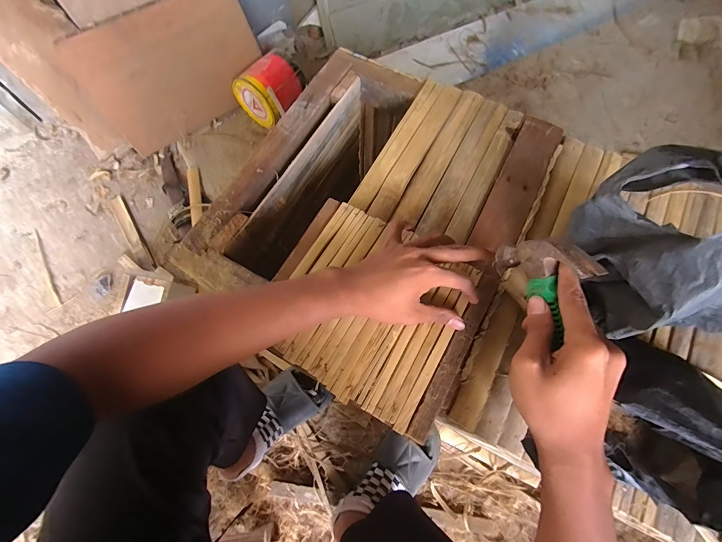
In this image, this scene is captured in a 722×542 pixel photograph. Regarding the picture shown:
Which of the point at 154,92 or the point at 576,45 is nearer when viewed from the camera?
the point at 154,92

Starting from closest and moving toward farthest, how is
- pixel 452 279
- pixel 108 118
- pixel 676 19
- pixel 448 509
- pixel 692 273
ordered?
pixel 692 273
pixel 452 279
pixel 448 509
pixel 108 118
pixel 676 19

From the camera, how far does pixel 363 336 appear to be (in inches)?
14.66

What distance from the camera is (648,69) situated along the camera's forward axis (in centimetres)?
120.7

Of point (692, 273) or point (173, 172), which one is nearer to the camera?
point (692, 273)

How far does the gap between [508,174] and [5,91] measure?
1.34 metres

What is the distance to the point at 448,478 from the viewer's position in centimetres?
72.2

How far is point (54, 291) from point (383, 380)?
961 millimetres

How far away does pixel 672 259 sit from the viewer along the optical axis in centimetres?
24.8

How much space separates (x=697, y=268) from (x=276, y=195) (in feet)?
1.54

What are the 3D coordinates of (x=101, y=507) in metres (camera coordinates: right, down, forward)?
(-0.279, 0.255, 0.355)

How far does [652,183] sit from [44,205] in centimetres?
133.4

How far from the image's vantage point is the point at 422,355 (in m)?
0.36

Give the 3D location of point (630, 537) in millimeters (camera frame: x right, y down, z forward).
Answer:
(582, 574, 712)

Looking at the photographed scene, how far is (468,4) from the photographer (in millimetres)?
1119

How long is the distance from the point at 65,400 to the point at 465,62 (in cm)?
134.8

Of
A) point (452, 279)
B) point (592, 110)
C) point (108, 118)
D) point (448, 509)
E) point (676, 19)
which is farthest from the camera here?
point (676, 19)

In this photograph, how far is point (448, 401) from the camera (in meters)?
0.38

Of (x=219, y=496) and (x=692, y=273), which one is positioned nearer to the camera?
(x=692, y=273)

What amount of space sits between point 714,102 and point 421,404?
1.63 metres

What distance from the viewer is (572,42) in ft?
3.96

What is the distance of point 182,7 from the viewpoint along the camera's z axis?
871mm

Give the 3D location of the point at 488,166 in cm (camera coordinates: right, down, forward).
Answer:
(19.1, -15.6, 49.4)
